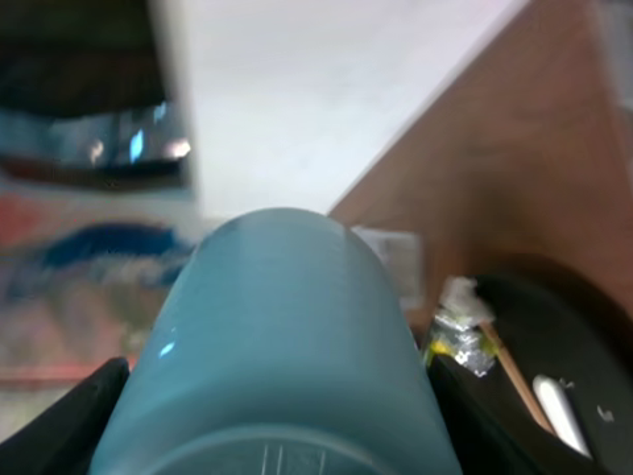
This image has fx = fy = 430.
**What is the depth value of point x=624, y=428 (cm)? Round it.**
approx. 33 centimetres

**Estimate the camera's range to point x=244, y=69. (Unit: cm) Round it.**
approx. 54 centimetres

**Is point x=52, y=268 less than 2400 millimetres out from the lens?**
yes

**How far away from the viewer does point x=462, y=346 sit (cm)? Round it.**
approx. 51 centimetres

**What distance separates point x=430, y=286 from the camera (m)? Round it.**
approx. 0.63 metres

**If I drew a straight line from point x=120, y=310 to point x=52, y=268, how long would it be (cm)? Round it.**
approx. 22 centimetres

